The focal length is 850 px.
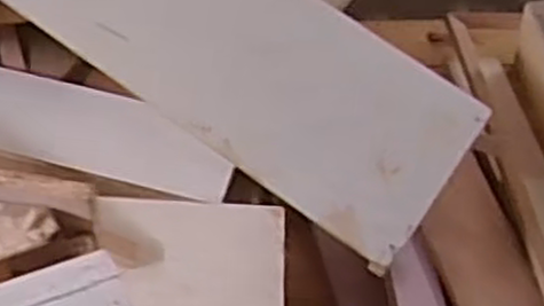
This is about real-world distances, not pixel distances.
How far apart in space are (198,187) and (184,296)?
0.130 meters

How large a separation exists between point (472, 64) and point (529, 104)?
0.307ft

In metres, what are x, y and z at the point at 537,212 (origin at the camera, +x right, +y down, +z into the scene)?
(0.320, 0.072, 1.050)

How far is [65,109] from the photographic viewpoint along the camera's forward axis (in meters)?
0.922

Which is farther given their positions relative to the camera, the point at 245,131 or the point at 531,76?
the point at 531,76

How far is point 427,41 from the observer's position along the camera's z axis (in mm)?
1247

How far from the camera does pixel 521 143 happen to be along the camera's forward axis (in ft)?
3.558

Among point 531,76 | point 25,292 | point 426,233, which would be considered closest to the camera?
point 25,292

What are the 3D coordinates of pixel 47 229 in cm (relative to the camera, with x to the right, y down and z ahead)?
(-7.9, 2.7, 29.8)

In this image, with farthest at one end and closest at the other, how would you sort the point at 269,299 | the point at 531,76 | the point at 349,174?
the point at 531,76 → the point at 349,174 → the point at 269,299

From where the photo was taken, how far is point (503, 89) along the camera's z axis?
115.1 cm

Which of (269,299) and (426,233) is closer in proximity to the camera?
(269,299)

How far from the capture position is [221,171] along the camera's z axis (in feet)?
2.907

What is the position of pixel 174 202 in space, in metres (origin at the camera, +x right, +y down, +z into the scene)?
(-0.098, 0.050, 0.859)

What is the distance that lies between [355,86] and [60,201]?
0.645 m

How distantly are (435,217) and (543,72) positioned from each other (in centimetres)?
27.6

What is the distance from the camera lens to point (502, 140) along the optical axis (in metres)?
1.086

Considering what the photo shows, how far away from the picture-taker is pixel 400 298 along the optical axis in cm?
94.5

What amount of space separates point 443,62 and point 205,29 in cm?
40.7

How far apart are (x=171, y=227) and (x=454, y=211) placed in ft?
1.166

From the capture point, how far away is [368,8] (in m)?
2.568

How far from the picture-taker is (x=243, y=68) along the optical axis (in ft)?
3.058

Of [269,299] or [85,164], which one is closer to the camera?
[269,299]
